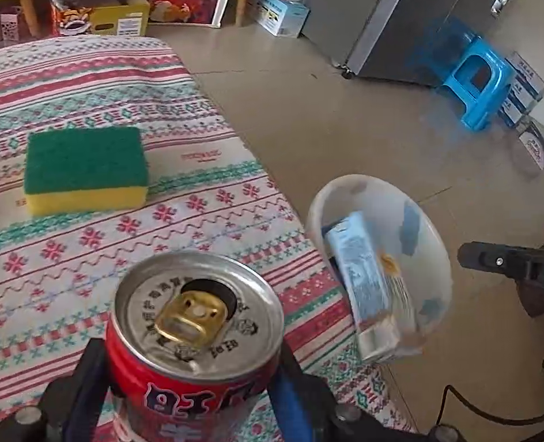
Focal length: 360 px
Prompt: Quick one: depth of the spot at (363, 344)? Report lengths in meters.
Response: roughly 0.258 m

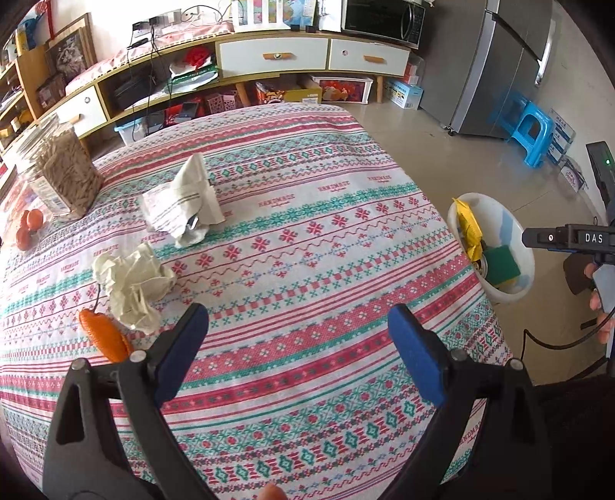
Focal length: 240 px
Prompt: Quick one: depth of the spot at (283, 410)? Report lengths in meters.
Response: roughly 0.145 m

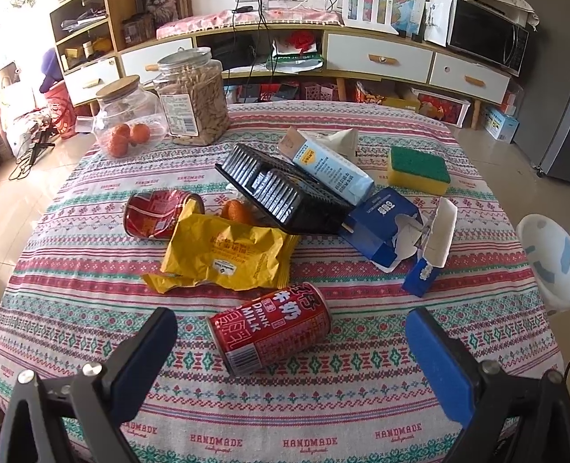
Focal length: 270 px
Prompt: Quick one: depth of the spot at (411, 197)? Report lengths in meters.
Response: roughly 0.338 m

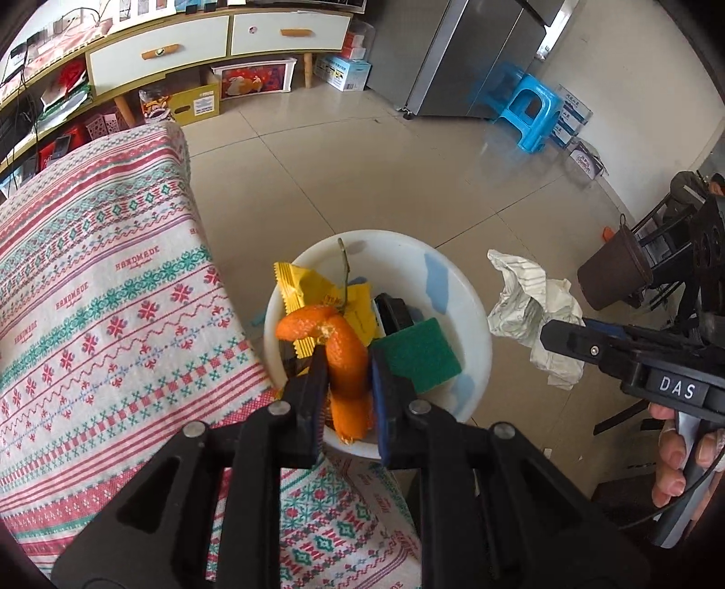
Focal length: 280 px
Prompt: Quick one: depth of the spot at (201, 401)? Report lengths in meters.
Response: roughly 0.144 m

